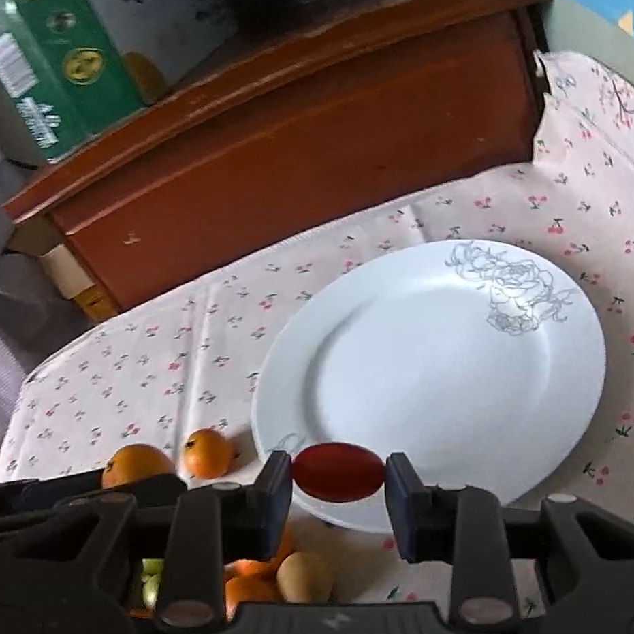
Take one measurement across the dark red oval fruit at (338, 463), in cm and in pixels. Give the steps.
Physical size ≈ 1.7 cm
Opposite edges: (338, 442), (338, 502)
Apparent size = 502 − 442 = 60 px
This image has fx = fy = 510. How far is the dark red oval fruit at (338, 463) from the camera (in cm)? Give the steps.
Distance from the camera = focal length × physical size / apparent size = 510 × 1.7 / 60 = 14.4 cm
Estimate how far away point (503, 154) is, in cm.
39.2
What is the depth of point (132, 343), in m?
0.441
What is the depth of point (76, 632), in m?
0.048
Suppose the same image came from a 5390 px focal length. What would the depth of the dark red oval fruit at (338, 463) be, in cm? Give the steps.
Distance from the camera = focal length × physical size / apparent size = 5390 × 1.7 / 60 = 152.7 cm
